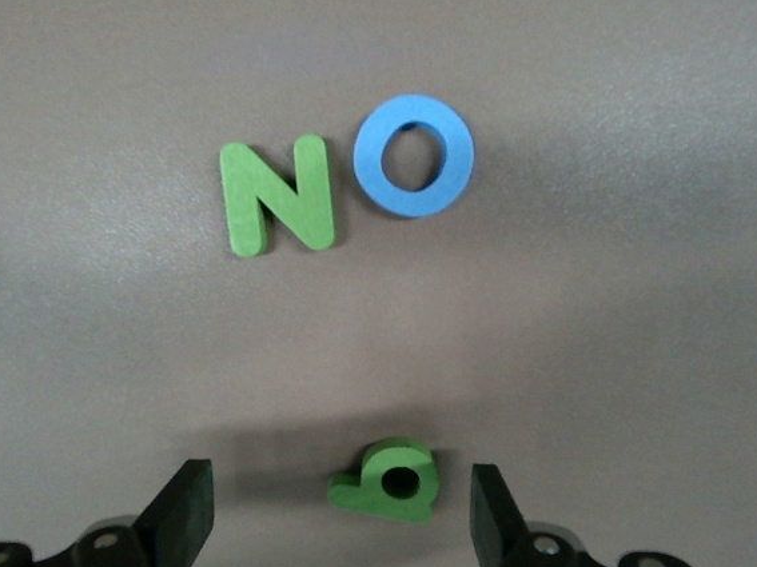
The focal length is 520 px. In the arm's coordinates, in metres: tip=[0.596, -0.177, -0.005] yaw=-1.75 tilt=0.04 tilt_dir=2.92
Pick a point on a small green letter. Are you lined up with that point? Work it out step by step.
Small green letter: pixel (389, 478)
Spot straight below the gripper: (341, 494)
Offset right in the picture ≈ 0.015 m
Offset up in the picture ≈ 0.006 m
Picture right, in the arm's axes = (cos(yaw), sin(yaw)) = (cos(-1.75), sin(-1.75)) = (-0.178, -0.984)
Picture up, in the arm's axes = (-sin(yaw), cos(yaw)) = (0.984, -0.178)
Move = offset right · picture right + offset up · picture up = 0.015 · (-0.178, -0.984) + 0.006 · (0.984, -0.178) = (0.003, -0.016) m
Target = tip + move = (0.596, -0.177) + (0.003, -0.016) = (0.599, -0.193) m
Length of the move = √(0.003² + (-0.016)²) = 0.016 m
Lined up (within 0.02 m)? 0.016 < 0.02, so yes
